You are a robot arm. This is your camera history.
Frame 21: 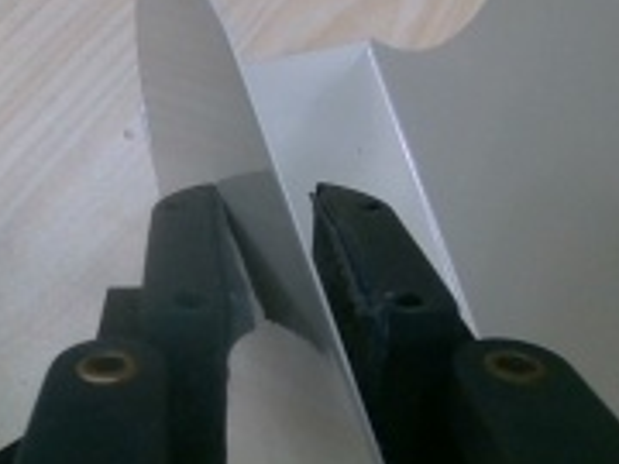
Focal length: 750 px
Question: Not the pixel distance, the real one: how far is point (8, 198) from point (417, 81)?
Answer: Roughly 0.138 m

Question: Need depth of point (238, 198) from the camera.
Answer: Roughly 0.104 m

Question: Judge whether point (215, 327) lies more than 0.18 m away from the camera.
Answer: No

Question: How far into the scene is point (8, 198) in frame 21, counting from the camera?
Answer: Roughly 0.222 m

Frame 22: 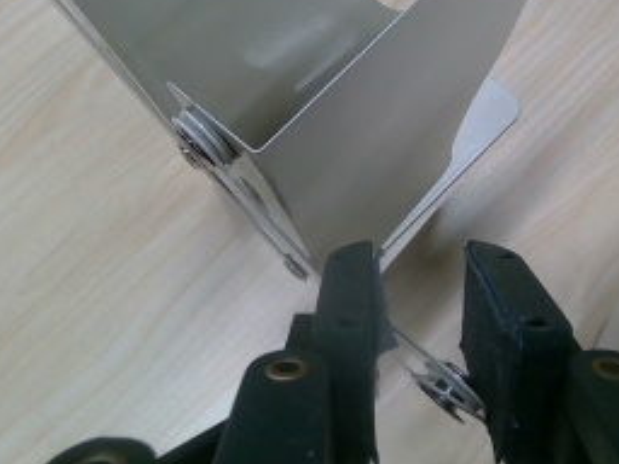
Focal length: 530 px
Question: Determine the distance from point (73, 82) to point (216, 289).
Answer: Roughly 0.141 m

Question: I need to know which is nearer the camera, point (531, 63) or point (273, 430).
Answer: Point (273, 430)

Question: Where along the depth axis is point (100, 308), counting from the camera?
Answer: Roughly 0.255 m

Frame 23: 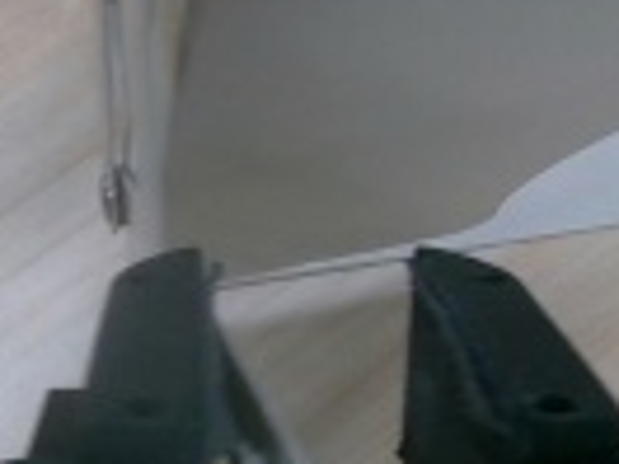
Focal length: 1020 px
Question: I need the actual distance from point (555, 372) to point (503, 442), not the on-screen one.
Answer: Roughly 0.009 m

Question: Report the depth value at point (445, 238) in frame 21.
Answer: Roughly 0.251 m

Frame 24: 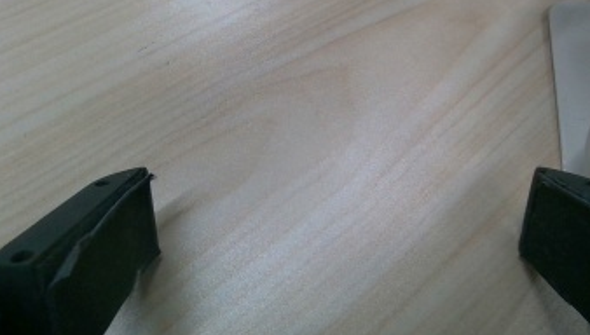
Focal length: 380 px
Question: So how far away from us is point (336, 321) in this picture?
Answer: Roughly 0.094 m

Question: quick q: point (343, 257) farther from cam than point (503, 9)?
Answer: No

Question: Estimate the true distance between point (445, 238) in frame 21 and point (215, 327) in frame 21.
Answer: Roughly 0.181 m

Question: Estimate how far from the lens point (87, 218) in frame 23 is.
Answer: Roughly 0.234 m

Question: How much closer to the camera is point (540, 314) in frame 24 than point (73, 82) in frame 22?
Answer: 0.203 m

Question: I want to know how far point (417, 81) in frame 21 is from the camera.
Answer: Roughly 0.252 m

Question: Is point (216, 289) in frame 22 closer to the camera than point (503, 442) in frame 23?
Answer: No

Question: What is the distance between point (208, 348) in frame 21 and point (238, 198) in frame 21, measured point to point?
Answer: Roughly 0.031 m

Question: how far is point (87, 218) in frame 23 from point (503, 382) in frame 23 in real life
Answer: Roughly 0.165 m

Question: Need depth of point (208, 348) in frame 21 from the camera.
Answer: Roughly 0.078 m

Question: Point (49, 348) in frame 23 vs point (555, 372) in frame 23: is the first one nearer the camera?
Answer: No

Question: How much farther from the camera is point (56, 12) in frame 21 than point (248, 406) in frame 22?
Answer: 0.176 m

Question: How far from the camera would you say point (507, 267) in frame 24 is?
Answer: Roughly 0.099 m

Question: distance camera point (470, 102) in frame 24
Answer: Roughly 0.121 m

